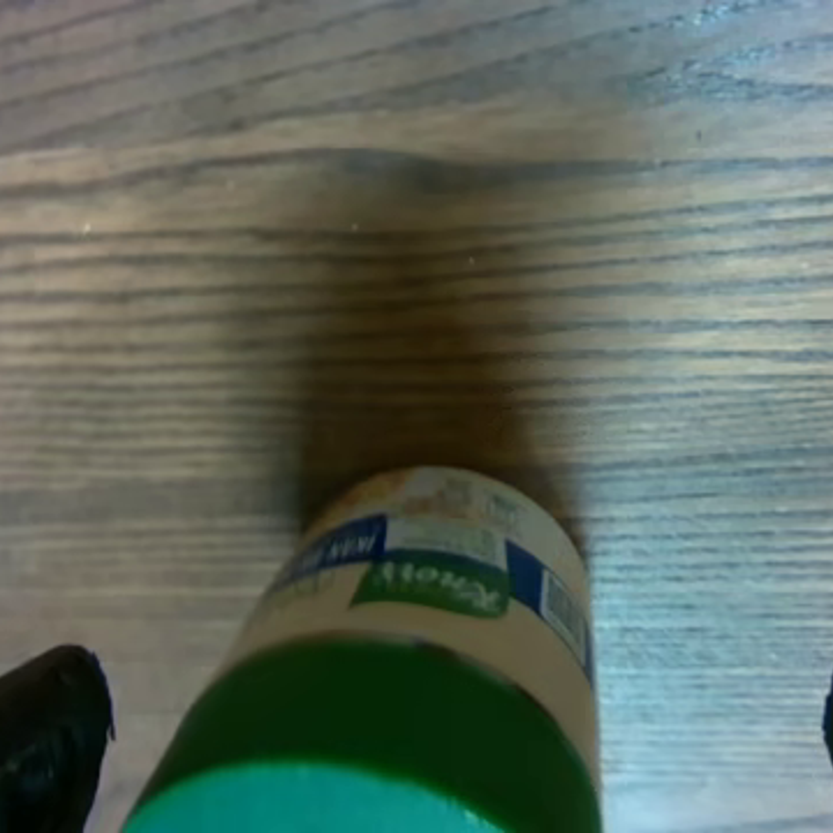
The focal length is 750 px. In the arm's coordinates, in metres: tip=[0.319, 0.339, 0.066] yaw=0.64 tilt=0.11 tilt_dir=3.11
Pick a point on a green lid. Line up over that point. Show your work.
Green lid: pixel (357, 732)
Spot straight below the gripper: (470, 688)
Error right in the picture ≈ -0.013 m
Error up in the picture ≈ 0.000 m
Picture right, in the arm's axes = (cos(yaw), sin(yaw)) = (cos(0.64), sin(0.64)) = (0.802, 0.597)
Picture up, in the arm's axes = (-sin(yaw), cos(yaw)) = (-0.597, 0.802)
Move = error right × picture right + error up × picture up = -0.013 × (0.802, 0.597) + 0.000 × (-0.597, 0.802) = (-0.010, -0.008) m
Target = tip + move = (0.319, 0.339) + (-0.010, -0.008) = (0.309, 0.331) m
Distance to move = √((-0.010)² + (-0.008)²) = 0.013 m
Lined up already (within 0.02 m)? 0.013 < 0.02, so yes
